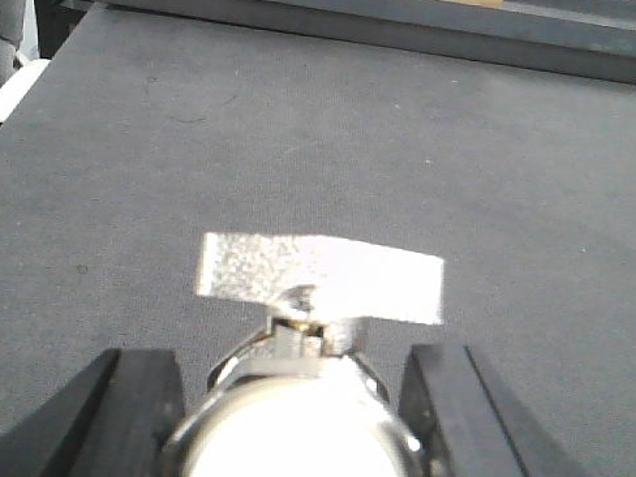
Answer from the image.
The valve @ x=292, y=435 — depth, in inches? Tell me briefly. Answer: 3.6 in, roughly.
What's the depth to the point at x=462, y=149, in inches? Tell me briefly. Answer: The point at x=462, y=149 sits about 28.9 in away.
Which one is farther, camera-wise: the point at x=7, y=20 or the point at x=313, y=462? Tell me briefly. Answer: The point at x=7, y=20 lies farther out.
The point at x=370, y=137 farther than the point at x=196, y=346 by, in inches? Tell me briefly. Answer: 10.7 in more distance.
